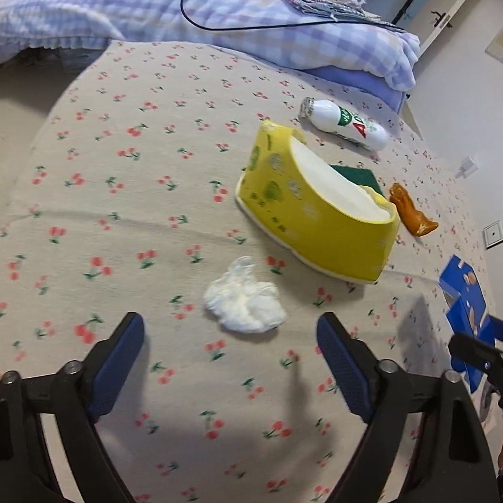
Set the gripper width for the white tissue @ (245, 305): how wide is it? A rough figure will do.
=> 4 centimeters
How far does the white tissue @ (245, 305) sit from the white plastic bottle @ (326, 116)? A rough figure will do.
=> 22 centimeters
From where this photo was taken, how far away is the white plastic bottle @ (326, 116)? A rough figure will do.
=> 24 centimeters
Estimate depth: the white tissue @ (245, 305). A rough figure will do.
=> 14 centimeters
